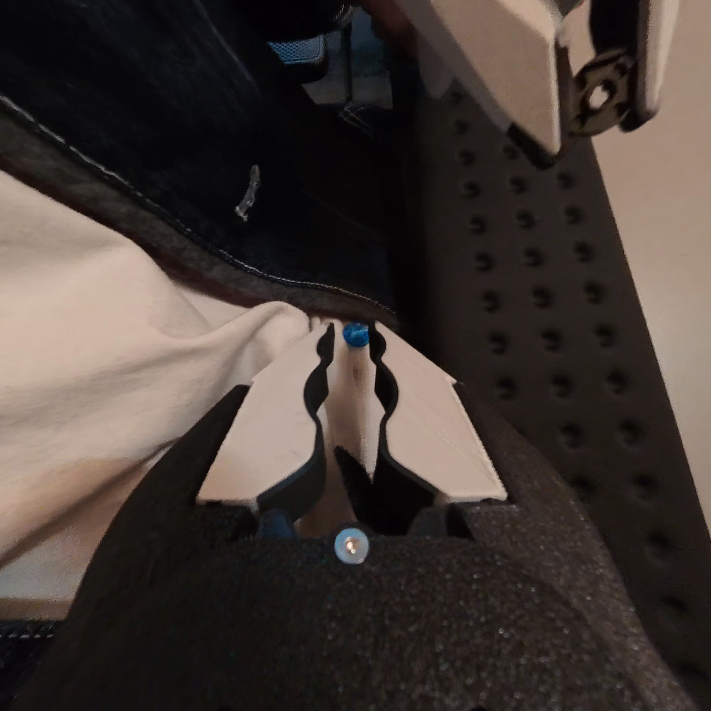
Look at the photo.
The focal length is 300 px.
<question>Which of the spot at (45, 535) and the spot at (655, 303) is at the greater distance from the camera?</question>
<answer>the spot at (655, 303)</answer>
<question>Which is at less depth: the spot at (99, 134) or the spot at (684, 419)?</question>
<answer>the spot at (99, 134)</answer>
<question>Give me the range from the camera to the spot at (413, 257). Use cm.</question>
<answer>roughly 17 centimeters</answer>
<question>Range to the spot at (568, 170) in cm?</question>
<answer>roughly 16 centimeters</answer>
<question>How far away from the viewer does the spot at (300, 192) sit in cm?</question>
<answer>roughly 16 centimeters</answer>
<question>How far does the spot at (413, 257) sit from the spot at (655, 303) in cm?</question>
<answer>roughly 13 centimeters</answer>
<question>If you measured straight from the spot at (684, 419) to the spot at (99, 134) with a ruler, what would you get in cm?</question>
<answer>roughly 26 centimeters</answer>
